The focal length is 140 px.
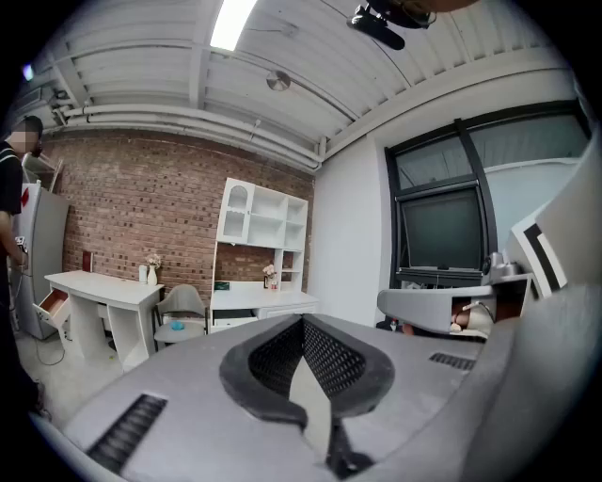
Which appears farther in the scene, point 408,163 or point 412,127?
point 408,163

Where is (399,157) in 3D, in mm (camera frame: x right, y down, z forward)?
(1345, -1128, 1530)

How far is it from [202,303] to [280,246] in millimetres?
1079

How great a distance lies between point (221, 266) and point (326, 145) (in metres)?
2.332

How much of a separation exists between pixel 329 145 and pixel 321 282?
2085 mm

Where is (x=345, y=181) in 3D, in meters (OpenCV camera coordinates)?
(0.613, -0.802, 1.777)

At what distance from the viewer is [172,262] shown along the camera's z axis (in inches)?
50.23

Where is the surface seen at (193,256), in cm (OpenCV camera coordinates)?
(-123.6, 18.4, 141.2)

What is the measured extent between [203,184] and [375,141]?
7.183ft

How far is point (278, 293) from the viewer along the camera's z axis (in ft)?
5.268

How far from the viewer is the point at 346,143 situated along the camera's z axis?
1712 millimetres

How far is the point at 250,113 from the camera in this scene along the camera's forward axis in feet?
4.838

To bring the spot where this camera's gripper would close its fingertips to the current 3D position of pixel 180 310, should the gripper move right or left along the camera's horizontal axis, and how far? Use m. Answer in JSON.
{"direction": "left", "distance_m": 1.264}

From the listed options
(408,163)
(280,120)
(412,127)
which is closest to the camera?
(412,127)

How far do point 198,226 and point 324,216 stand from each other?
168.3 cm

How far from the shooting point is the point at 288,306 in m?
1.264

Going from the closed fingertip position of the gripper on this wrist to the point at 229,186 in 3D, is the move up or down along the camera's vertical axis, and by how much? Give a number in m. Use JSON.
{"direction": "up", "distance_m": 0.623}

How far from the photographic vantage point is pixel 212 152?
1519 mm

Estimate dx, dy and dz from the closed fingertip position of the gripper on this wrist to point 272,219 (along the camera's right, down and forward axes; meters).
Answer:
(-0.346, -0.308, 1.583)

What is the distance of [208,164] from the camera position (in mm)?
1501

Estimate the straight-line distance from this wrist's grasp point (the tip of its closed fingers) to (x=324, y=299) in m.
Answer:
1.927

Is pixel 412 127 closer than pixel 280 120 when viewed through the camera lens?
Yes

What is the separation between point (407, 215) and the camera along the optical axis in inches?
54.70

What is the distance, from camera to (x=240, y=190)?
1442mm

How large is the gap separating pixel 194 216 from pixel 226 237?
57.0 centimetres

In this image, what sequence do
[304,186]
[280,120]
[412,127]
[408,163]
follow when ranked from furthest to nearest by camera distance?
[304,186]
[280,120]
[408,163]
[412,127]

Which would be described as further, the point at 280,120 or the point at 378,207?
the point at 280,120
